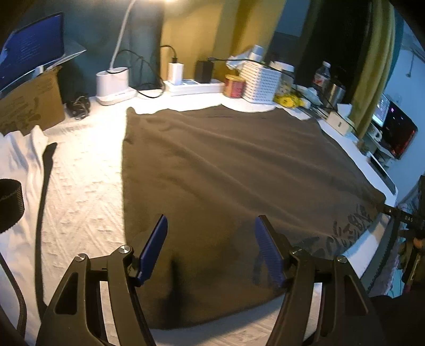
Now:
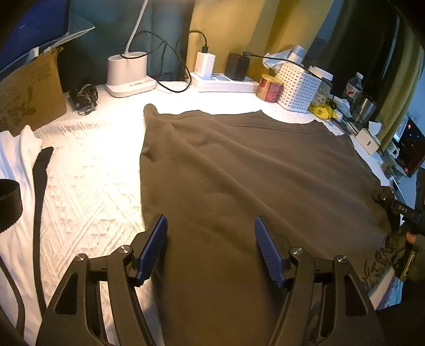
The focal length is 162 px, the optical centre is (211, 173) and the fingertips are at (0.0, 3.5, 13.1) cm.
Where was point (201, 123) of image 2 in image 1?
[168, 116]
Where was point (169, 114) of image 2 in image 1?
[146, 114]
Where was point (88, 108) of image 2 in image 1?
[82, 114]
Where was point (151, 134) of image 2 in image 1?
[130, 126]
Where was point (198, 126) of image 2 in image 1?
[166, 119]
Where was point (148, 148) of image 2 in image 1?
[128, 136]
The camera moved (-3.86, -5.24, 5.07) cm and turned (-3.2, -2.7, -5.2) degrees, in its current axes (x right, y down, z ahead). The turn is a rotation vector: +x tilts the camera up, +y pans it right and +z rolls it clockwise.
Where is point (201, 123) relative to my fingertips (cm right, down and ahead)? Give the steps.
In image 1: (168, 116)
Lens distortion: too large to triangulate
Estimated depth ≈ 21.6 cm
Right of the camera ≈ -1.4 cm
Down from the camera ≈ -6.9 cm
From the fingertips = (right, down, depth) − fingertips = (-1.4, -6.9, 21.6) − (0.0, 3.5, 13.1) = (-1.4, -10.4, 8.5) cm
If I closed now, would that point be between the fingertips? no
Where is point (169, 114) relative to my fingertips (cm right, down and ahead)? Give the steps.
In image 1: (146, 114)
Lens distortion: too large to triangulate
Estimated depth ≈ 22.6 cm
Right of the camera ≈ -6.3 cm
Down from the camera ≈ -8.8 cm
From the fingertips = (right, down, depth) − fingertips = (-6.3, -8.8, 22.6) − (0.0, 3.5, 13.1) = (-6.3, -12.3, 9.5) cm
If I closed now, would that point be between the fingertips? no
